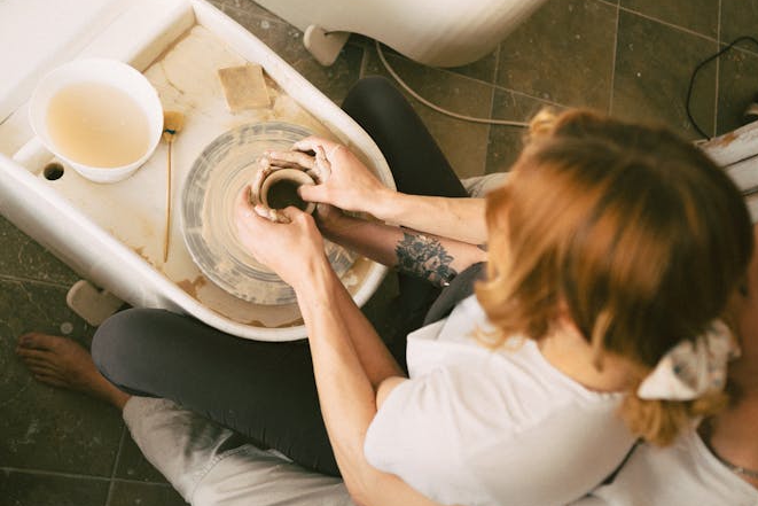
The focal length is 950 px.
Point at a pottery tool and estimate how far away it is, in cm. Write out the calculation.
Position in the image: (169, 138)
Endpoints: (165, 262), (173, 110)
Size in the image = √((173 − 165)² + (262 − 110)²) = 152 px
Real size ≈ 19.2 cm
Distance from the camera = focal length × real size / size in the image = 950 × 19.2 / 152 = 120.0 cm
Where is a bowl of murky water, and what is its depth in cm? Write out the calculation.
Position in the image: (98, 117)
Endpoints: (33, 92), (158, 141)
Size in the image = √((158 − 33)² + (141 − 92)²) = 134 px
Real size ≈ 16.2 cm
Distance from the camera = focal length × real size / size in the image = 950 × 16.2 / 134 = 114.9 cm
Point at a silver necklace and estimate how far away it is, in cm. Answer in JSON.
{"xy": [755, 472], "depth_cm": 99.3}
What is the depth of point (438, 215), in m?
1.264
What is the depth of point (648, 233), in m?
0.874
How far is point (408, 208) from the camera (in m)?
1.246
